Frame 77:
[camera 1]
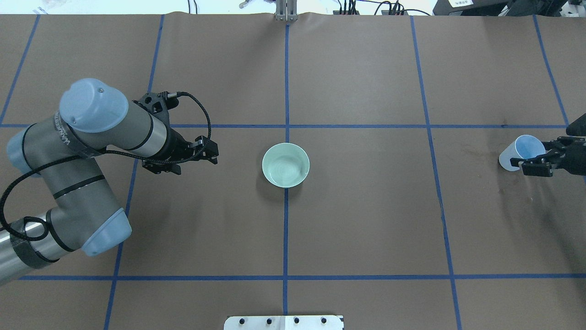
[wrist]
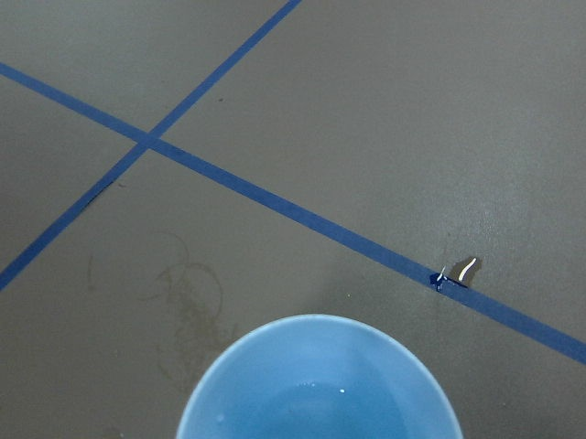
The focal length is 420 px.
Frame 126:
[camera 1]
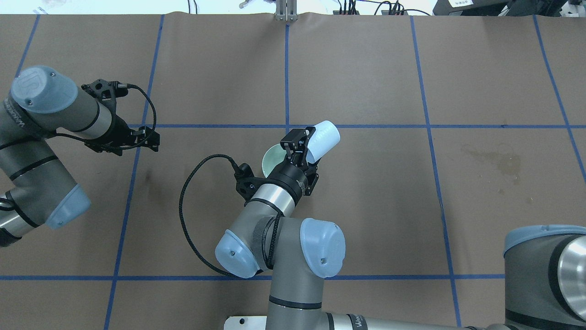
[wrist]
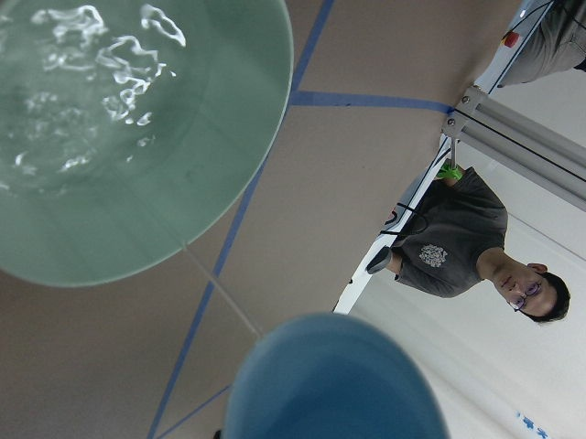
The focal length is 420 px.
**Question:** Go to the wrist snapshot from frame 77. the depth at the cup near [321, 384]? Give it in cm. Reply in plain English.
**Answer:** Estimated at 19.1 cm.

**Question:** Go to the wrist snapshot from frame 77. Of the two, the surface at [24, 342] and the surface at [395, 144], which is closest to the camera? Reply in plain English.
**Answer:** The surface at [24, 342], by the look of it.

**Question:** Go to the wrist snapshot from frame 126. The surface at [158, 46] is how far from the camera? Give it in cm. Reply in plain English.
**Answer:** I'd estimate 16.3 cm.

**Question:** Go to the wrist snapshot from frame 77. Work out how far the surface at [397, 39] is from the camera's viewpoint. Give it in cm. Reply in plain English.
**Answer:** 32.9 cm, roughly.

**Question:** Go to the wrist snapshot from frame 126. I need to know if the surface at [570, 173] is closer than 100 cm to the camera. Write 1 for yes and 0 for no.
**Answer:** 1

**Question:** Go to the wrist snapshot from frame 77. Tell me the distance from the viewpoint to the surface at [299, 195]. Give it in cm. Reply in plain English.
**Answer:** It's 25.8 cm away.

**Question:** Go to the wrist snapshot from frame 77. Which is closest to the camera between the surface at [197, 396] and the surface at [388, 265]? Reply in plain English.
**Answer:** Looks like the surface at [197, 396].

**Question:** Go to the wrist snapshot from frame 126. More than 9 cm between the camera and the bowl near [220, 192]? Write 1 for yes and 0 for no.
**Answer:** 1

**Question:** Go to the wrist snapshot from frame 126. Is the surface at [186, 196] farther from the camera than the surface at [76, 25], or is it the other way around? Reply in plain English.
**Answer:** That would be the surface at [186, 196].

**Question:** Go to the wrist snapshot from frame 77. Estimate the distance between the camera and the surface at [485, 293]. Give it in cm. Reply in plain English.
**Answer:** 21.7 cm or so.

